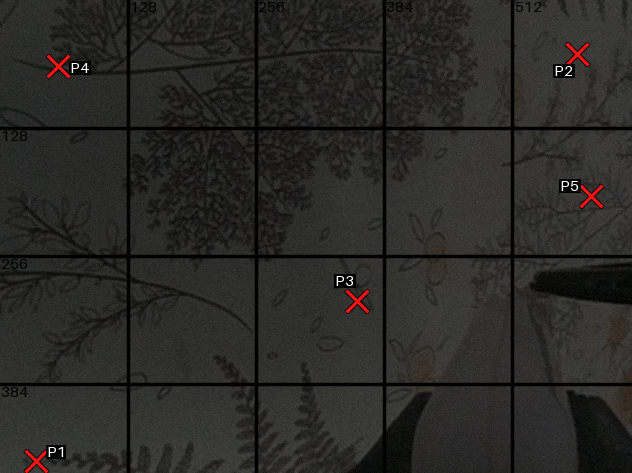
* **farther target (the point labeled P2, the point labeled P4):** point labeled P2
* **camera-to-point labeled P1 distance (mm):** 193
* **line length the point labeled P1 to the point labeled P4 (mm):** 78
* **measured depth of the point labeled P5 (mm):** 332
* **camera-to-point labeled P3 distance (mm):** 250
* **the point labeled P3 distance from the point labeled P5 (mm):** 129
